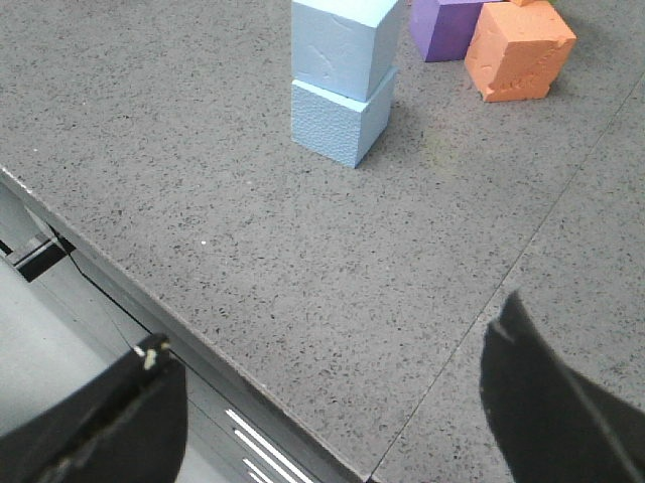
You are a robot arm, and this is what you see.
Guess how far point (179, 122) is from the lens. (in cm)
approx. 42 cm
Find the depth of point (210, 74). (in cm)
approx. 46 cm
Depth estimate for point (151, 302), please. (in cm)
approx. 33 cm
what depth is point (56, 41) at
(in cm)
approx. 48 cm
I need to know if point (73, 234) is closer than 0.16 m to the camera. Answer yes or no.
no
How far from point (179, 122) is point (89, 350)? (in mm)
approx. 890 mm
